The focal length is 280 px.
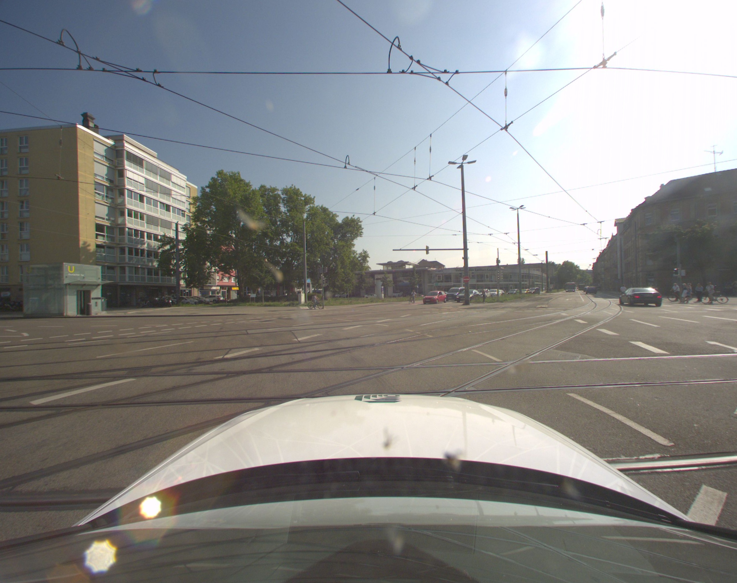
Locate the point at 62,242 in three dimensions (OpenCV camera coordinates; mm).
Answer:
(-38746, -5849, 34364)

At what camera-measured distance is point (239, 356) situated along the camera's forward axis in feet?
22.1

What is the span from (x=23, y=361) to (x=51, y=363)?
3.80 ft

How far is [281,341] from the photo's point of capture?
8.66 m

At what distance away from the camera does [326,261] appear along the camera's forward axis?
60.5 metres

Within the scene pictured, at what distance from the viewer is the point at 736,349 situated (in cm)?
638

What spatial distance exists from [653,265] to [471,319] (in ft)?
182

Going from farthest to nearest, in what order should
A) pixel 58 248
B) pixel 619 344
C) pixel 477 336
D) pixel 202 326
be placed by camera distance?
pixel 58 248 → pixel 202 326 → pixel 477 336 → pixel 619 344

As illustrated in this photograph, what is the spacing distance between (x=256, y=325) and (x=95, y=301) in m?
21.7

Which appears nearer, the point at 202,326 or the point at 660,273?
the point at 202,326

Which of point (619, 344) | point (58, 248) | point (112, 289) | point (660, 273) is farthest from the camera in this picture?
point (660, 273)

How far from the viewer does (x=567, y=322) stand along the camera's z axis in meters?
11.9

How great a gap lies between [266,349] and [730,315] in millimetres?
19461

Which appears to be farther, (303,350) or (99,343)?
(99,343)

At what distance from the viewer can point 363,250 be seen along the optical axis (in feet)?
189

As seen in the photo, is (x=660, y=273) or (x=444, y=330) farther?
(x=660, y=273)

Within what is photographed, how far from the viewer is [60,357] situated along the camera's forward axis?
277 inches

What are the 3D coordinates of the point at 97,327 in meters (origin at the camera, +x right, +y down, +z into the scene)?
(-13.45, 1.81, 13.44)

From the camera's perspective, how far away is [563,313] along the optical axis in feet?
52.3

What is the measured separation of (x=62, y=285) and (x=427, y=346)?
30001 mm

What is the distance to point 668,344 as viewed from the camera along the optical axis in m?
6.86

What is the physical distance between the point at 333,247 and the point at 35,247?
1522 inches

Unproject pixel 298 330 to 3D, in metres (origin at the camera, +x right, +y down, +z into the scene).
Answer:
(-3.00, 1.59, 10.93)
